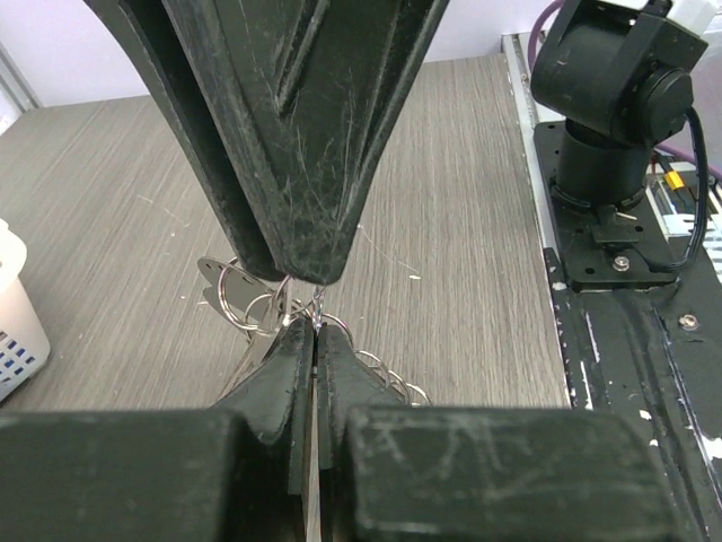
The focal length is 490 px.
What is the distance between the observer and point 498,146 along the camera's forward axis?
0.48m

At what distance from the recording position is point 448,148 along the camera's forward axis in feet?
1.60

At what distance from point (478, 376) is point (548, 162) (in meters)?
0.22

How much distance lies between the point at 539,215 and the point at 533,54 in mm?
203

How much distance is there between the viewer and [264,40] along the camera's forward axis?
0.09m

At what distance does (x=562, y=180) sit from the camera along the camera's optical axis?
15.56 inches

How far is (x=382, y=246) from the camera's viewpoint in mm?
411

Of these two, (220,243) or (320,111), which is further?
(220,243)

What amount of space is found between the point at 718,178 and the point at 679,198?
0.109 ft

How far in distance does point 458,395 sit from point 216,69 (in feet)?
0.89

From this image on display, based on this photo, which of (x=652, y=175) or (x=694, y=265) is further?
(x=652, y=175)

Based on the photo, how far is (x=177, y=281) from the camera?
1.366 feet

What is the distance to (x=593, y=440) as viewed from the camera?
0.03 meters

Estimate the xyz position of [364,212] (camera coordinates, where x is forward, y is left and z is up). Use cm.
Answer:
(44.3, -0.3, 5.2)

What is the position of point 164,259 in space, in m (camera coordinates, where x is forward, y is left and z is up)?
(0.438, 0.183, 0.011)

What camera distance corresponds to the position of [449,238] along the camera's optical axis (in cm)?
40.8

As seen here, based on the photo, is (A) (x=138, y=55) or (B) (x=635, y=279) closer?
(A) (x=138, y=55)
